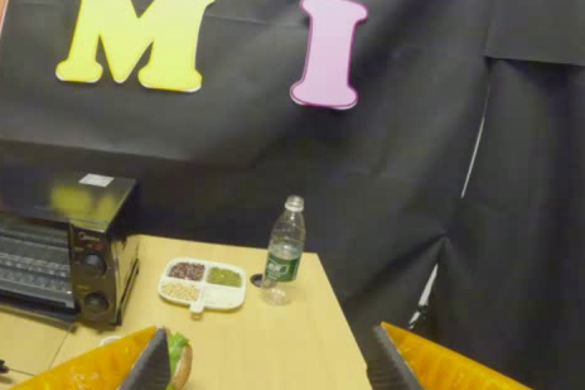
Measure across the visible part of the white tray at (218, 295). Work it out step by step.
True span ≈ 16.0 cm
Edges: (158, 280), (244, 294)
Span in pixels = √((244 - 158)² + (294 - 280)²) = 87 px
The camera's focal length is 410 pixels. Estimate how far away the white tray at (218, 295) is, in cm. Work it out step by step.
Depth = focal length · true span / span in pixels = 410 · 16.0 / 87 = 75.4 cm
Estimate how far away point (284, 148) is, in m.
0.94
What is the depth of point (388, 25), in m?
0.89
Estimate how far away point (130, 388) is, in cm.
10.0
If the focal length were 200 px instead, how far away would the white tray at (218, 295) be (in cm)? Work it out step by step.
Depth = focal length · true span / span in pixels = 200 · 16.0 / 87 = 36.8 cm
